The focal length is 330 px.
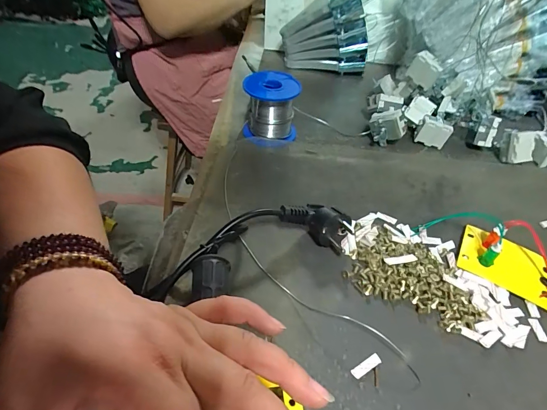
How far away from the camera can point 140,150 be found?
6.008ft

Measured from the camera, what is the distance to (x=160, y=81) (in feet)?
2.855

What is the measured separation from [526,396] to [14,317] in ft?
0.992

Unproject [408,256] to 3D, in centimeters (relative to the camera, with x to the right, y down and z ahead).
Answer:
(11.5, 4.4, 28.1)

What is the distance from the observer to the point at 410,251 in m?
0.286

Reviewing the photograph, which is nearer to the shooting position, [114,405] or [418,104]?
[114,405]

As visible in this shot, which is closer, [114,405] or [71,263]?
[114,405]

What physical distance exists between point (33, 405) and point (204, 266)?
0.395 ft

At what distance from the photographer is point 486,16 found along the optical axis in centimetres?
44.4

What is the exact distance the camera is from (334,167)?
1.248ft

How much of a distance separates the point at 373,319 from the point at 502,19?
448 millimetres

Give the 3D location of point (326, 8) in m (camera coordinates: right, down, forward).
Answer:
(0.081, -0.301, 0.517)

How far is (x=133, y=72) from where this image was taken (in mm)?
892

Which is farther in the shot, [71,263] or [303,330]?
[303,330]

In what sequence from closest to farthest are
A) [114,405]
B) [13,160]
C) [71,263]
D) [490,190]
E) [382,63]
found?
[114,405]
[71,263]
[13,160]
[490,190]
[382,63]

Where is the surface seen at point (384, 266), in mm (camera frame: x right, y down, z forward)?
(94, 52, 279)

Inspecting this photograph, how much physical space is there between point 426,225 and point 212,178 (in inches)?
8.58

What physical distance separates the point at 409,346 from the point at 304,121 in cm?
30.4

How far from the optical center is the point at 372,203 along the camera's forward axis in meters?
0.346

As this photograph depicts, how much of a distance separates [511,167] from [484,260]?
0.185 m

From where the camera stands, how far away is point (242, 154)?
1.260 feet

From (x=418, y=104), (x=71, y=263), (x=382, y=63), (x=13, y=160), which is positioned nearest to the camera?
(x=71, y=263)

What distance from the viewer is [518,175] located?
39.4 cm
